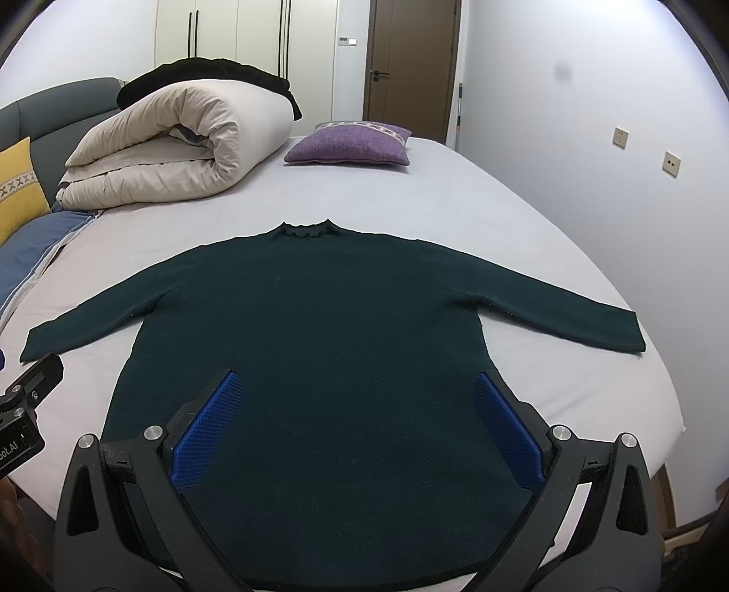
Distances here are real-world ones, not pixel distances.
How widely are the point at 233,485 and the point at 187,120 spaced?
0.853 meters

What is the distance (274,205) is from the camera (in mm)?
650

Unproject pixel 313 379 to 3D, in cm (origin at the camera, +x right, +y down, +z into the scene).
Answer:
(-4.6, 9.4, 29.8)

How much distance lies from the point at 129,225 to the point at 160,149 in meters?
0.276

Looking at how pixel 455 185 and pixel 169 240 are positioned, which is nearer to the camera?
pixel 169 240

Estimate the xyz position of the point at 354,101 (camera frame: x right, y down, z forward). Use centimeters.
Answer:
(-0.6, -195.0, 230.0)

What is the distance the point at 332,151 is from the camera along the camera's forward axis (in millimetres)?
864

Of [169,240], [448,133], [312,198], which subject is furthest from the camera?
[448,133]

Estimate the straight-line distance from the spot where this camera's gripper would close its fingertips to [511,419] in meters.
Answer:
0.075

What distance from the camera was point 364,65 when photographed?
6.659ft

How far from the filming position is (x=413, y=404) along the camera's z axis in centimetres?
27.7

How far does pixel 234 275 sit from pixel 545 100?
193.3 cm

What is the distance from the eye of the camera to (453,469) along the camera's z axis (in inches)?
8.55

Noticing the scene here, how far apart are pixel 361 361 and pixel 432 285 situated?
0.183 metres

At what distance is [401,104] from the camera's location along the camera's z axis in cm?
231.8

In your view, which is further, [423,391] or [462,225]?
[462,225]

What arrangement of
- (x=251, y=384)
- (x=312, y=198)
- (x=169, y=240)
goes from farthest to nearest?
1. (x=312, y=198)
2. (x=169, y=240)
3. (x=251, y=384)

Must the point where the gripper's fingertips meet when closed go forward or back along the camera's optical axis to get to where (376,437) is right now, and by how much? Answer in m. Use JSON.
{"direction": "forward", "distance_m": 0.119}

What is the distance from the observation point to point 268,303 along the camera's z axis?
38.2cm

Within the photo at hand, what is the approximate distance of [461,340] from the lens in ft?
1.138

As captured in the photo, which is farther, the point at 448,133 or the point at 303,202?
the point at 448,133

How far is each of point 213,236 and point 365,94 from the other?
2590 millimetres

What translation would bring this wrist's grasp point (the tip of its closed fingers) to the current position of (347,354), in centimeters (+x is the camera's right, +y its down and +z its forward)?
(-0.9, 3.4, 19.7)

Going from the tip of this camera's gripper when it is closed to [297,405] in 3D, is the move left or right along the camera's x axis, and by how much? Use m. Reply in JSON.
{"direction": "left", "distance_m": 0.062}

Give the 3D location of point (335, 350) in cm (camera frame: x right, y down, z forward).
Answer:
(-2.4, 6.6, 32.9)

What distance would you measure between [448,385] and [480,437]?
74 mm

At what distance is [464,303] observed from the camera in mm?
400
